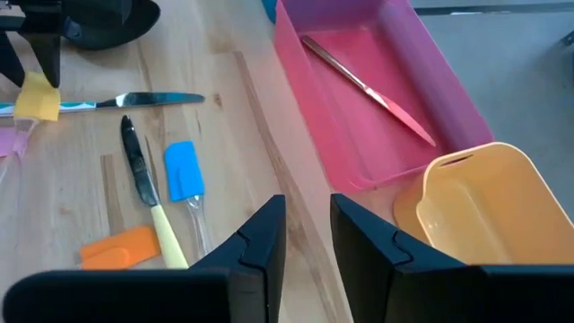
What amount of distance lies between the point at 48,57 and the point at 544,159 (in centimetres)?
219.8

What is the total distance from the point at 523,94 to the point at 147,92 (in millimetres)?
2275

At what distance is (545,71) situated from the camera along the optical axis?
1.981 metres

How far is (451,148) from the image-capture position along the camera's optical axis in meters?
0.372

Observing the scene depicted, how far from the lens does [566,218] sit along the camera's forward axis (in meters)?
0.281

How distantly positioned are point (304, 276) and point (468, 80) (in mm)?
1945

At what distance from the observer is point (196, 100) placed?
33.0 centimetres

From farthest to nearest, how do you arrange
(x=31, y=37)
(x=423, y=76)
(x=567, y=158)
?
(x=567, y=158)
(x=423, y=76)
(x=31, y=37)

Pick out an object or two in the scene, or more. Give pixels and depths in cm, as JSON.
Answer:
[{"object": "orange bin", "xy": [489, 202], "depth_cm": 34.6}, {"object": "metal knife", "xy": [362, 85], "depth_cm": 38.7}]

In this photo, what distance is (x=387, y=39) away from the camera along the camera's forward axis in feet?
1.413

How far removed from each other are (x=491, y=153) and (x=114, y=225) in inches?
15.04

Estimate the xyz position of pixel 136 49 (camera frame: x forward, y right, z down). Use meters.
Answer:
(0.340, -0.175, -0.129)

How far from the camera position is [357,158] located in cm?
34.9

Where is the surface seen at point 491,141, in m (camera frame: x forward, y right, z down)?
(0.327, 0.233, -0.021)

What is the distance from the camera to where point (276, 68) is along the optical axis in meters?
0.376

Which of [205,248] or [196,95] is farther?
[196,95]

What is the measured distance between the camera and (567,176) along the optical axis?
163.9 centimetres

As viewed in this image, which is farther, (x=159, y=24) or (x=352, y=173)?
(x=159, y=24)
